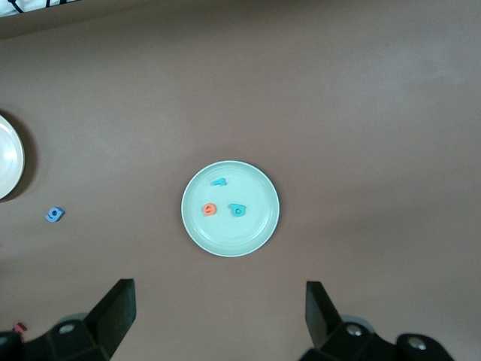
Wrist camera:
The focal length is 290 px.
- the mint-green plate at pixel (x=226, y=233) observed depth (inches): 24.3
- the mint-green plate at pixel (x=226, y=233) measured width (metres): 0.200
